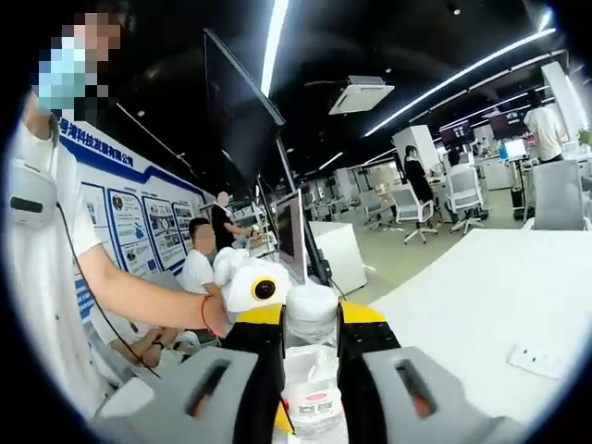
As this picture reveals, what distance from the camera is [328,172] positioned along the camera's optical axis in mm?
5492

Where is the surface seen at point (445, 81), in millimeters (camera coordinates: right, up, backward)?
(2793, 2700, -2472)

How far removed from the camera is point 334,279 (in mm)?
1929

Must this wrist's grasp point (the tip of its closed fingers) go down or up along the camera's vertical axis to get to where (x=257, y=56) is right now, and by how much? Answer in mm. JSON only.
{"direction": "up", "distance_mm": 1708}

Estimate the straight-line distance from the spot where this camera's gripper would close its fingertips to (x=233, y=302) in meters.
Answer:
0.095

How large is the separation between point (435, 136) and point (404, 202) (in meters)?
3.704

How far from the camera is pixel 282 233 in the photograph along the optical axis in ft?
2.165

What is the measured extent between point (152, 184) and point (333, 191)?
443.6 cm

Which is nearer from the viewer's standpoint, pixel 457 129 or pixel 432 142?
pixel 457 129

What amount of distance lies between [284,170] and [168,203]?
3261 millimetres

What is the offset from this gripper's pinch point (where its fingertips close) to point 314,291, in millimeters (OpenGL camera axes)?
(-7, 9, 16)

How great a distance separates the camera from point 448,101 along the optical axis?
3688 millimetres

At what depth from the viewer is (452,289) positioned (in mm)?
411

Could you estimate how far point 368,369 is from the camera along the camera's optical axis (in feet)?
0.156

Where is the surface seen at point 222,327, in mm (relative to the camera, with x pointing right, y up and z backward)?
(-110, -146, -205)

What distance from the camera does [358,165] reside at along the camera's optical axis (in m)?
5.642

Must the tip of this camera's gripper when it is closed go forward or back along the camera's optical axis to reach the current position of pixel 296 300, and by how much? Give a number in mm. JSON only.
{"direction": "back", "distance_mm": 22}

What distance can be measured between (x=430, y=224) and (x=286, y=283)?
3.516 meters

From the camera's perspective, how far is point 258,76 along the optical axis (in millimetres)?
1765

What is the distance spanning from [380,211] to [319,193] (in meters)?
1.755

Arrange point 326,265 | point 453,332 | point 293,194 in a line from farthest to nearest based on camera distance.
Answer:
1. point 326,265
2. point 293,194
3. point 453,332

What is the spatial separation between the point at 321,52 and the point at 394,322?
2610 mm

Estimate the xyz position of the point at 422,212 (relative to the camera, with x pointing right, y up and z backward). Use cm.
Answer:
(167.8, 4.4, -249.7)

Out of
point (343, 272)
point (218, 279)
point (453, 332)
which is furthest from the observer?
point (343, 272)

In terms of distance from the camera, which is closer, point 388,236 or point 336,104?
point 336,104

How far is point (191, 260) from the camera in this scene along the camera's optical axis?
1.277 m
